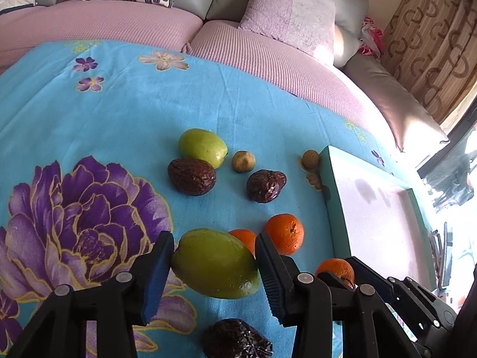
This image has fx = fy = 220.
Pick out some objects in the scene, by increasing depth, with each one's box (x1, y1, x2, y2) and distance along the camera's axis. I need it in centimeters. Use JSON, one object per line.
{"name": "orange tangerine", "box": [228, 229, 257, 257], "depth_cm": 16.1}
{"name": "orange tangerine", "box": [265, 214, 305, 256], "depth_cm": 17.5}
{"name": "dark red dried date", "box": [167, 159, 216, 196], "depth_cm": 18.2}
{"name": "dark red dried date", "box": [246, 170, 287, 203], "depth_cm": 19.7}
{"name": "white tray", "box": [320, 146, 435, 289], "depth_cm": 26.0}

